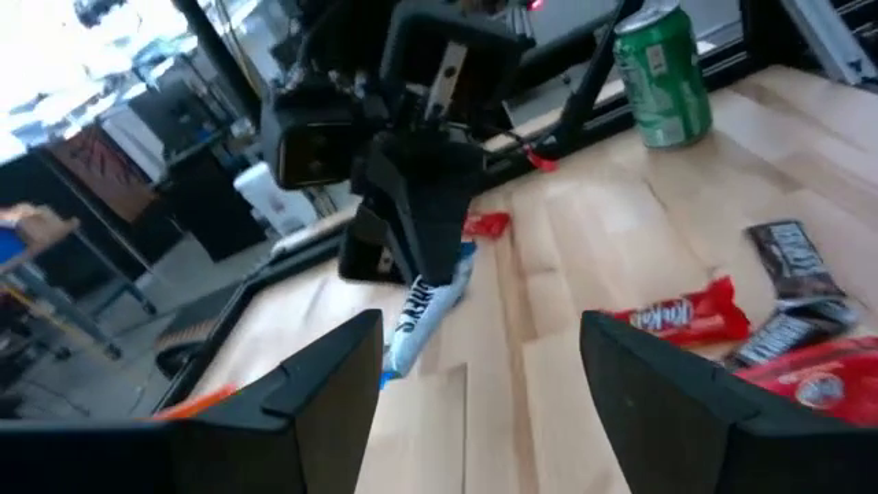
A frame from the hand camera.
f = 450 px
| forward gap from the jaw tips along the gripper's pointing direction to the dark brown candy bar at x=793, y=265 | 142 millimeters. |
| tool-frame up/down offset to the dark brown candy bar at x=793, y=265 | Down by 39 millimeters. |
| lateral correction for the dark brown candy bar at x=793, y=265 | Right by 193 millimeters. |
